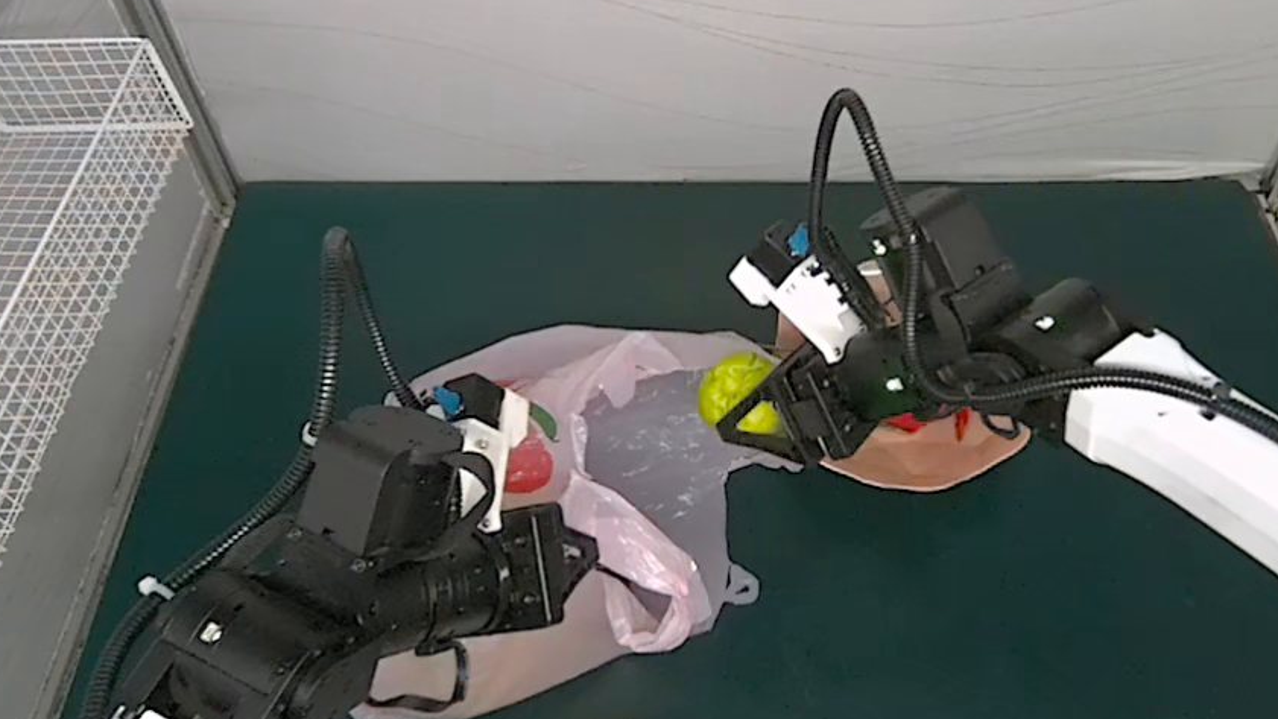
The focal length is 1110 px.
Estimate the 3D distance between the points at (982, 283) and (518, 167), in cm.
72.4
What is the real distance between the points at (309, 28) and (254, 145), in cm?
19.2
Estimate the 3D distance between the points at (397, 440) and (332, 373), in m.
0.04
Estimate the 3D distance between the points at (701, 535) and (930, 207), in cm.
44.2
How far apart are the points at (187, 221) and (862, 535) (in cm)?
81.2
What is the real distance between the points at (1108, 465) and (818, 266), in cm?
22.3
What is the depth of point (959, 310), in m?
0.63
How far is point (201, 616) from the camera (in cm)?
48.0
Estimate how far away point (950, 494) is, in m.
0.92
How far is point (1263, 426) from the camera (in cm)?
52.1
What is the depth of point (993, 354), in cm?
59.5
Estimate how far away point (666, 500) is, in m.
0.99
